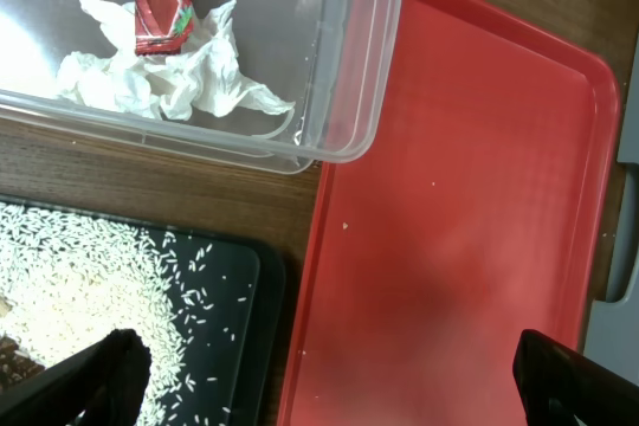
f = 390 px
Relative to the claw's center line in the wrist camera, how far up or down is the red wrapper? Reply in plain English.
7.7 cm up relative to the gripper axis.
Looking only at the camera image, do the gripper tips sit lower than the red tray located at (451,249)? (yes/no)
Yes.
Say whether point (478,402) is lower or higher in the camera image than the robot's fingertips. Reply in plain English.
In the camera image, point (478,402) appears lower than the robot's fingertips.
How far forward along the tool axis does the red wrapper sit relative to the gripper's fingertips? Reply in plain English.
That'd be 15.9 cm.
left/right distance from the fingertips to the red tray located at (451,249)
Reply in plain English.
That's 10.6 cm right.
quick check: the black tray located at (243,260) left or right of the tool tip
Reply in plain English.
Left, judging by the image.
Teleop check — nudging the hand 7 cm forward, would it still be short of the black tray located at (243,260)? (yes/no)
Yes.
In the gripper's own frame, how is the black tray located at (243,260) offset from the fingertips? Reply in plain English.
Move 6.4 cm left, 8.0 cm down and 16.3 cm forward.
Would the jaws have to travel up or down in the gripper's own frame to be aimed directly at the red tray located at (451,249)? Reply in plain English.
In the gripper's own frame, the vertical direction toward the red tray located at (451,249) is down.
